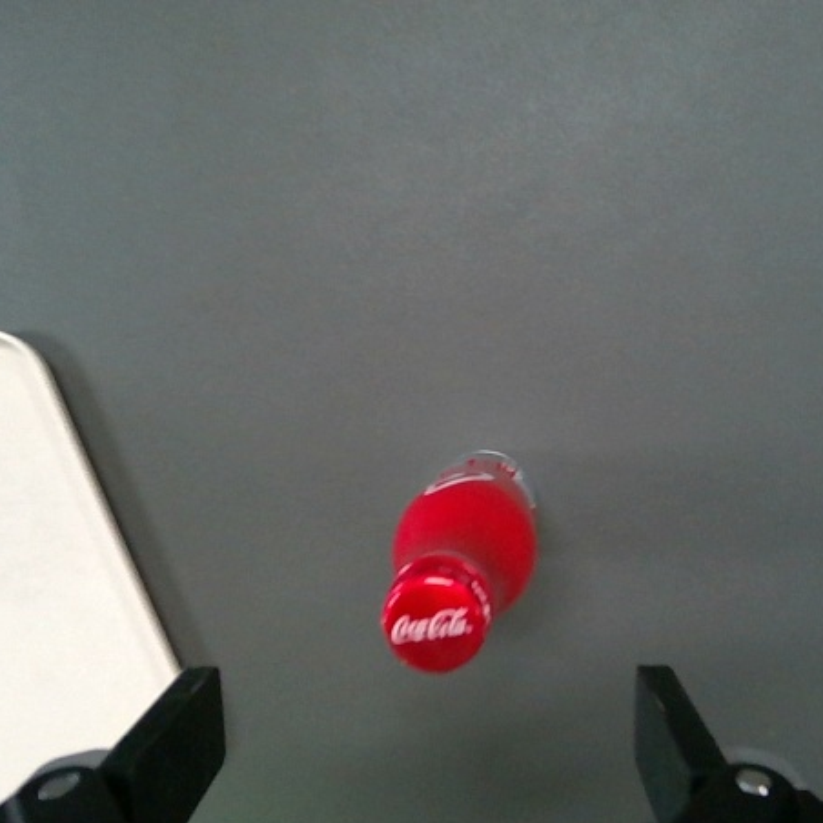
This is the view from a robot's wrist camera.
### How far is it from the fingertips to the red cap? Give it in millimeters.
about 24 millimeters

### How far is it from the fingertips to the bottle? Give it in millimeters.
about 72 millimeters

